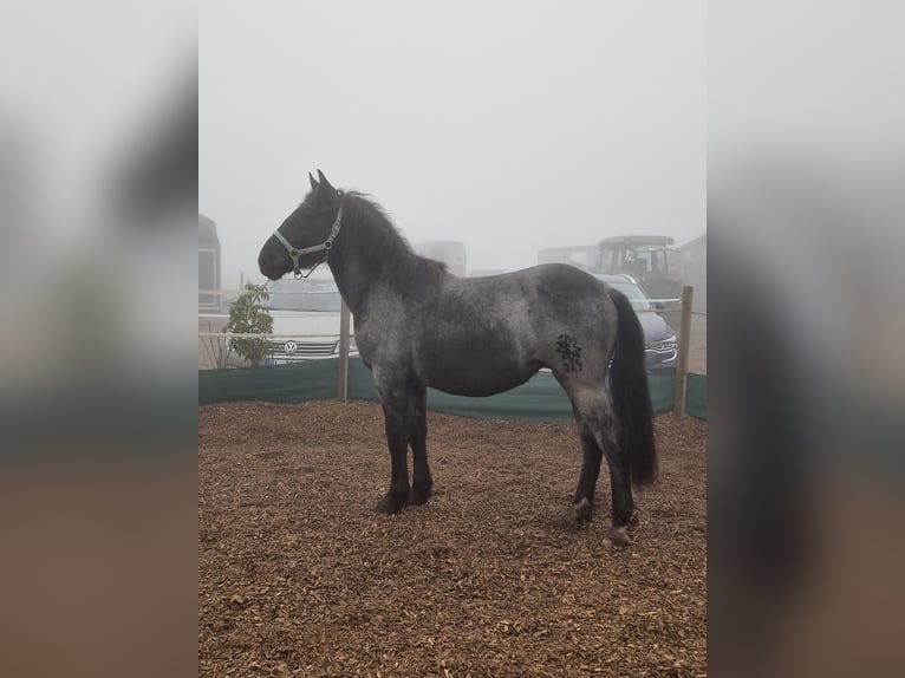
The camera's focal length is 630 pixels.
Q: For this image, determine the depth of the horse at x=477, y=344. Give it in cm.
A: 366 centimeters.
Q: What's the end-to-end length of the horse at x=477, y=344? Give it in cm.
A: 257 centimeters.
